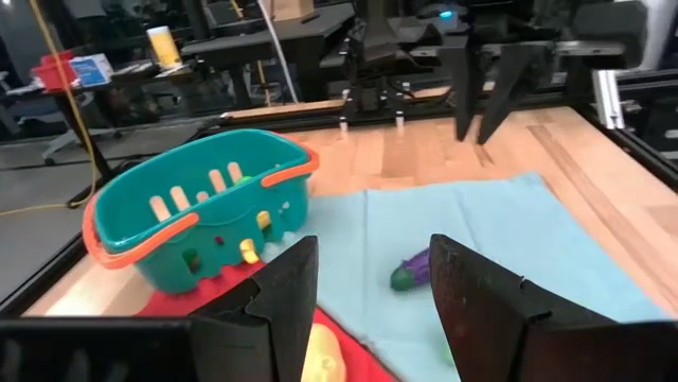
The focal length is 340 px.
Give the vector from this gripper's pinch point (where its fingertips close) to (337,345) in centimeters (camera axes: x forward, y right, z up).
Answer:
(13.7, -1.4, -8.9)

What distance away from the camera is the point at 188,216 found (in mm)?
297

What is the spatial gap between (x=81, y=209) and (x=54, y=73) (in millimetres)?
876

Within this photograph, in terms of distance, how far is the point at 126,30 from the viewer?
10.904ft

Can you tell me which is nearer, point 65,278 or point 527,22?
point 527,22

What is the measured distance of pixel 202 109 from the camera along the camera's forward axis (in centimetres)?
362.2

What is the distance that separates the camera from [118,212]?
0.38 metres

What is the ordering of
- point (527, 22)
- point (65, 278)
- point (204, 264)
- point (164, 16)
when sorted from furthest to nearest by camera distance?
point (164, 16) → point (65, 278) → point (204, 264) → point (527, 22)

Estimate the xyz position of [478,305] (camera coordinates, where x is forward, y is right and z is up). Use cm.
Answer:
(7.4, 3.0, -2.4)

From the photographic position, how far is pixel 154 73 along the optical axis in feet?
5.95

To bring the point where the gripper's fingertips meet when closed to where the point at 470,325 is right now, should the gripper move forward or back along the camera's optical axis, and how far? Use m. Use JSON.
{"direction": "back", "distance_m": 0.032}

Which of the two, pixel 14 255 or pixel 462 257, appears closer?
pixel 462 257

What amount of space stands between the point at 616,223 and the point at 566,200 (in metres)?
0.05

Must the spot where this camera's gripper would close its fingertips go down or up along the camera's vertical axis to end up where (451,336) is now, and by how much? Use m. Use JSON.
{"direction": "down", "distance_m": 0.018}

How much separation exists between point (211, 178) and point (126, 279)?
15.4 centimetres

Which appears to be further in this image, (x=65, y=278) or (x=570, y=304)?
(x=65, y=278)

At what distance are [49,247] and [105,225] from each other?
7.281ft

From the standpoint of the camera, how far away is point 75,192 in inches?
99.15

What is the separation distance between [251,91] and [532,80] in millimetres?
2264

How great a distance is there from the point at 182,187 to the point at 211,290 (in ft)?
0.51

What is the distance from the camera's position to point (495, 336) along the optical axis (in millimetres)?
68

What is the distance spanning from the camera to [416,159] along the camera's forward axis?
522 mm

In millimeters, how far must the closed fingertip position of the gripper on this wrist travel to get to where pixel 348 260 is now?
252

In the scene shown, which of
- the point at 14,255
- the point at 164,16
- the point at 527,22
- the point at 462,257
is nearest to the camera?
the point at 462,257

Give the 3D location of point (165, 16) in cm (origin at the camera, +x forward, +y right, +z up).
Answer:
(329.1, -171.0, 172.5)

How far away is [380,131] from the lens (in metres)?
0.63

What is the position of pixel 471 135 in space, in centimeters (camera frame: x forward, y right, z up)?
(56.2, 21.3, 9.8)
